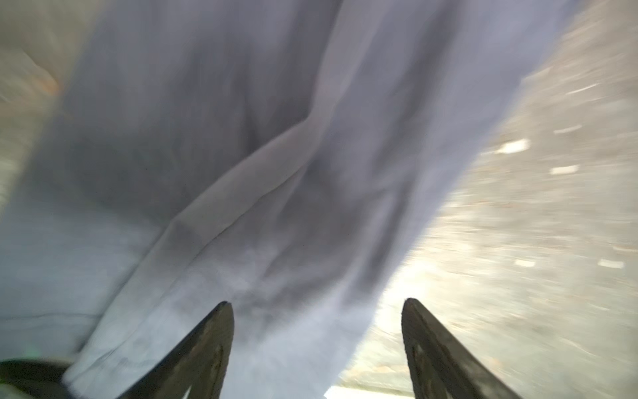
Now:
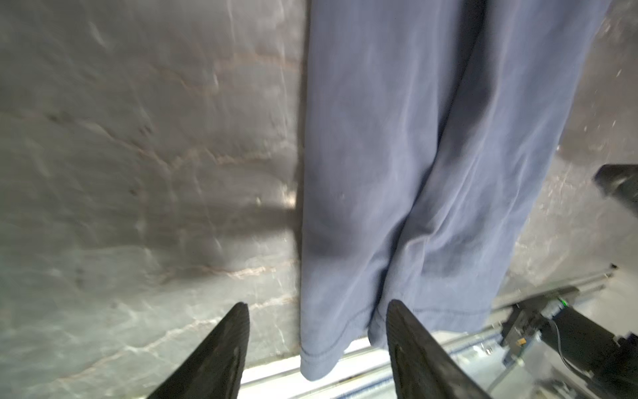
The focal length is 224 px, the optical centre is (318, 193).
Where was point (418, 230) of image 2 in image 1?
moved
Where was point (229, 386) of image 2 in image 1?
on the gripper
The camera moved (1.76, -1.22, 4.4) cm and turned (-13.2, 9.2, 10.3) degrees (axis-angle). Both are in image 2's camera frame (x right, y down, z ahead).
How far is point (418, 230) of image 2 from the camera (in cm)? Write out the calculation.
Match in image 1: it moved, so can't triangulate
Depth ≈ 12.9 cm
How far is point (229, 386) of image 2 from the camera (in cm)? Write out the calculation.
Match in image 1: it moves with the camera, so can't triangulate
Depth ≈ 7.9 cm
